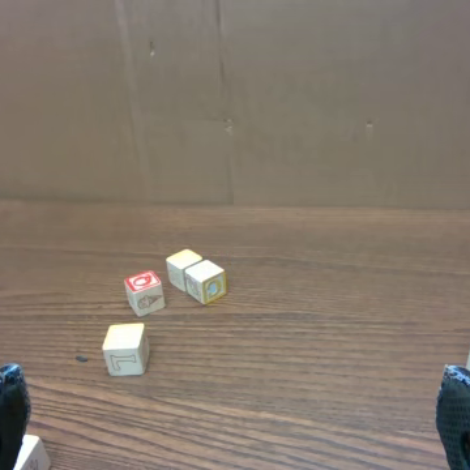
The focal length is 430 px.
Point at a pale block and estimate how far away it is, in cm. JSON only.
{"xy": [145, 289], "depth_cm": 41.5}
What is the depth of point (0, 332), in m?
0.42
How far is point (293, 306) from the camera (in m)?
0.42
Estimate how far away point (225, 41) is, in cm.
55.9
